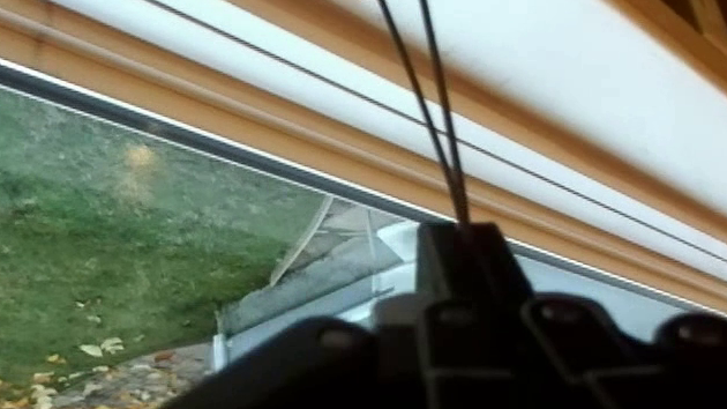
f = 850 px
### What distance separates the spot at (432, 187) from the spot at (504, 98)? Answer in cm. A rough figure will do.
10 cm

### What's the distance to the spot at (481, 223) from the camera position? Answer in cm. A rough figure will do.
17 cm

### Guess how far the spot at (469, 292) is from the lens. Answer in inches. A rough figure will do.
5 in

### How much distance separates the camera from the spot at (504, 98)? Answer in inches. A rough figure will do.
18 in

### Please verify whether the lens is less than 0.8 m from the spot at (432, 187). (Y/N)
Y

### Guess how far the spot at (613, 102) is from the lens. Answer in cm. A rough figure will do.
49 cm

